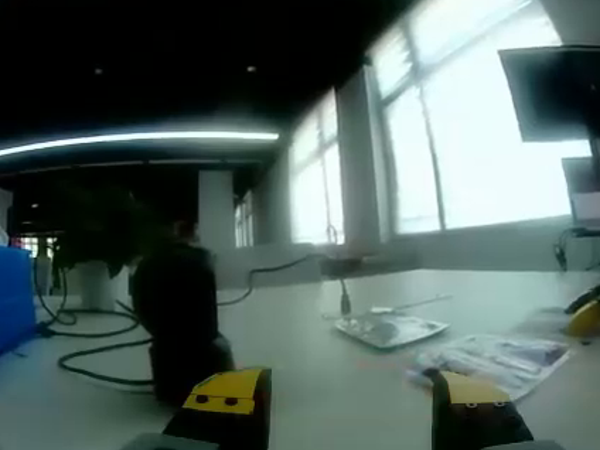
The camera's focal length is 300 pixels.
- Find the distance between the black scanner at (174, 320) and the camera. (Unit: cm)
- Roughly 23.9cm.
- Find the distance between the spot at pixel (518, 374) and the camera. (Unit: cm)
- Roughly 19.9cm.
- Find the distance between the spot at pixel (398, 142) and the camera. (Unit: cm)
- Roughly 238.7cm.
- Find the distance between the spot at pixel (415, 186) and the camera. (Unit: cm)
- Roughly 222.6cm.
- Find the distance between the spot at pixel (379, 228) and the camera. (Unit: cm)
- Roughly 265.3cm.
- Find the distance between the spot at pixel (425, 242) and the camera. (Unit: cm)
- Roughly 211.6cm.
